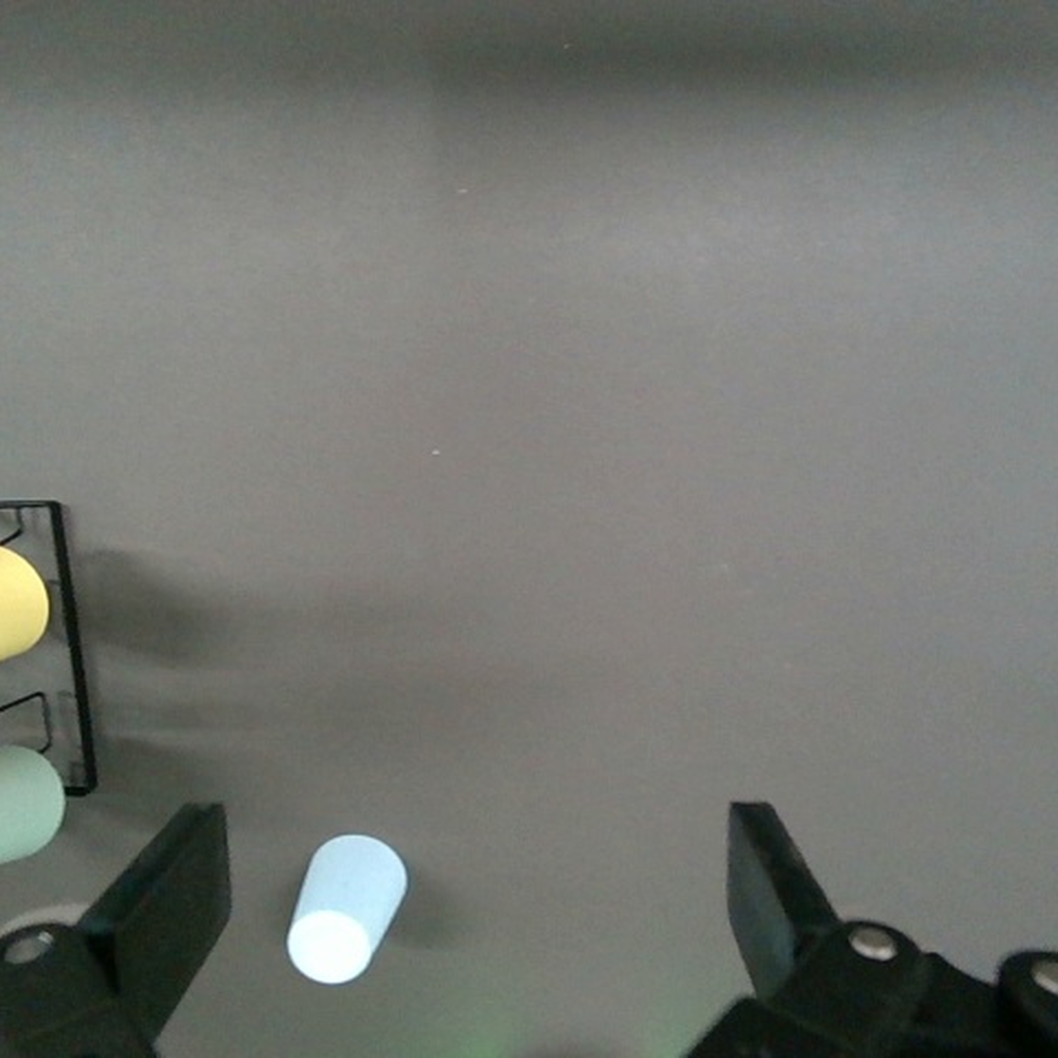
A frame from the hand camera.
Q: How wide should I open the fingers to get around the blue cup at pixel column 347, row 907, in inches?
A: Looks like 3 inches.
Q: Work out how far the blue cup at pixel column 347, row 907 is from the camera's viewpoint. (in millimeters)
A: It's about 586 millimeters away.
